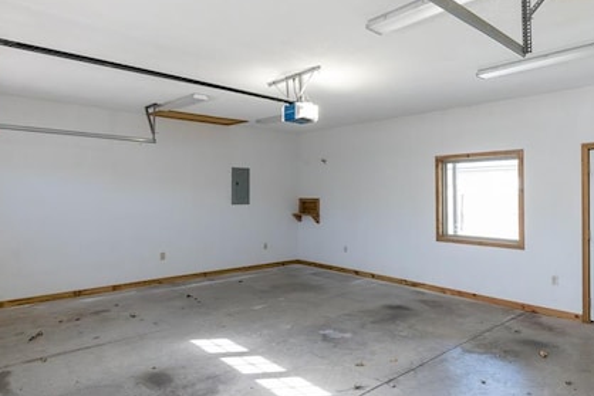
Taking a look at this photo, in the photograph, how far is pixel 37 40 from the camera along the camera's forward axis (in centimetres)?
330

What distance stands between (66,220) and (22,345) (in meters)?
2.12

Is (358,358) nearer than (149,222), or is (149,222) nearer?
(358,358)

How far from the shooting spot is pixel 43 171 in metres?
5.75

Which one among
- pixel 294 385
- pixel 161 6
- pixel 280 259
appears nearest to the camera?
pixel 161 6

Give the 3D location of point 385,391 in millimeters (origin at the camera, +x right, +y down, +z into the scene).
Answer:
(664, 1424, 3013)

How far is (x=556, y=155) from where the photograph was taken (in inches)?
183

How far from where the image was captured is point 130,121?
6382mm

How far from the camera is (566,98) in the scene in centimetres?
454

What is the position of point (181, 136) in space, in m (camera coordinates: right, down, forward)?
(-1.87, -1.01, 6.93)

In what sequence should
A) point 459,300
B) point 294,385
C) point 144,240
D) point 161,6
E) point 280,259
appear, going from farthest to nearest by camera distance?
point 280,259 → point 144,240 → point 459,300 → point 294,385 → point 161,6

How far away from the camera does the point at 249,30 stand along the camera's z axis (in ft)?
9.92

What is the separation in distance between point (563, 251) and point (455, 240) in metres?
1.40

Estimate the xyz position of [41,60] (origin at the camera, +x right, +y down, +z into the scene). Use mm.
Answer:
(-2292, -1252, 3915)

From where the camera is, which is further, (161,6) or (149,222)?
(149,222)

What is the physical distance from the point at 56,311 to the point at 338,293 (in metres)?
3.62

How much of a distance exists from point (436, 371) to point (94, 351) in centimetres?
308

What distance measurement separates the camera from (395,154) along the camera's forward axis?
6544mm

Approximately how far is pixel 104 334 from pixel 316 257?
431cm

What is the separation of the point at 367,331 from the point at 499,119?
3.20 metres

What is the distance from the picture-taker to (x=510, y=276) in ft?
16.6

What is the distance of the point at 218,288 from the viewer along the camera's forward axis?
638cm

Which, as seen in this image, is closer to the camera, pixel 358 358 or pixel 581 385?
pixel 581 385
